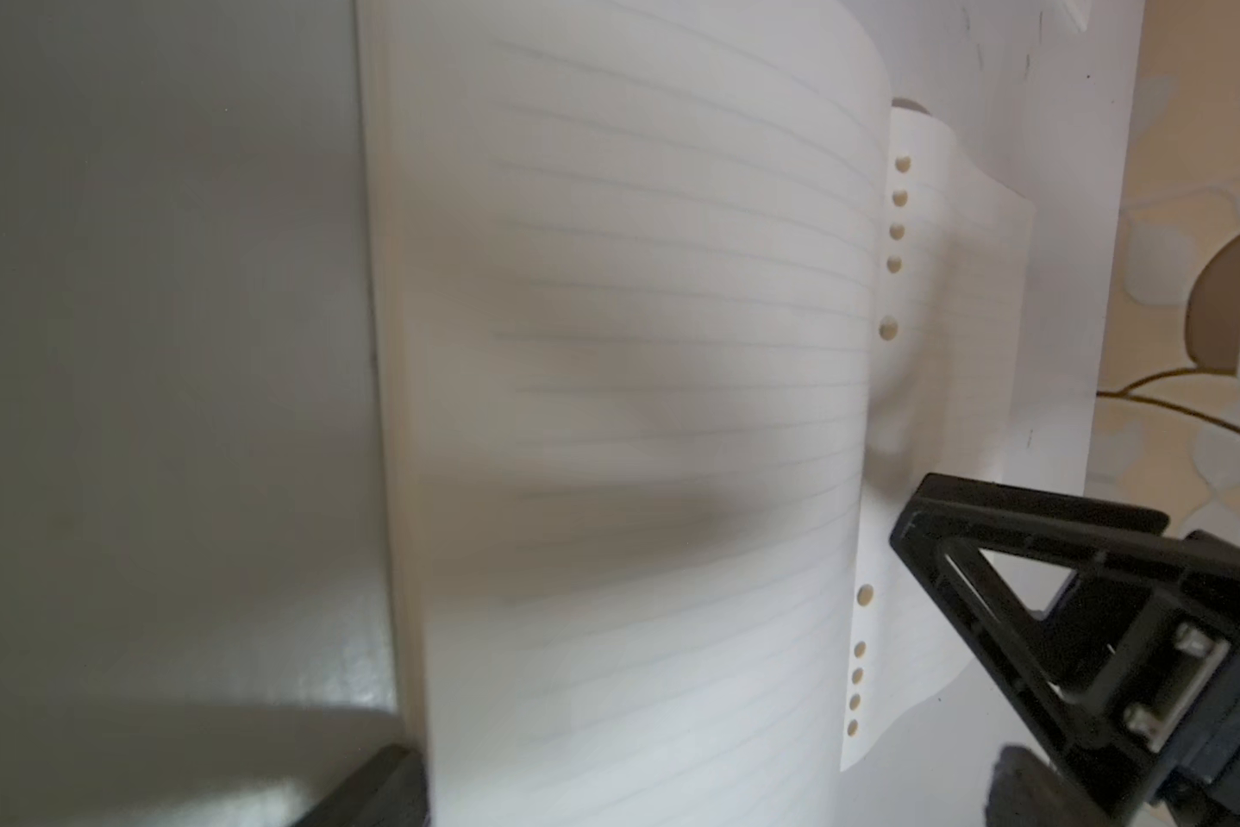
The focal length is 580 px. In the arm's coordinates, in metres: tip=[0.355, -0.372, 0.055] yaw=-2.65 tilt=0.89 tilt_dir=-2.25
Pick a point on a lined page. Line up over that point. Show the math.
Lined page: pixel (625, 99)
Going straight down, the gripper lands at: (571, 688)
Gap right in the picture ~ 0.013 m
Gap up in the picture ~ 0.109 m
Picture right, in the arm's axes = (cos(yaw), sin(yaw)) = (cos(-2.65), sin(-2.65)) = (-0.882, -0.472)
Picture up, in the arm's axes = (-sin(yaw), cos(yaw)) = (0.472, -0.882)
Move = gap right * picture right + gap up * picture up = 0.013 * (-0.882, -0.472) + 0.109 * (0.472, -0.882) = (0.040, -0.102) m
Target = tip + move = (0.355, -0.372) + (0.040, -0.102) = (0.395, -0.474) m
Length of the move = sqrt(0.040**2 + (-0.102)**2) = 0.110 m
Lined up before moving (within 0.02 m)? 0.110 >= 0.02, so no
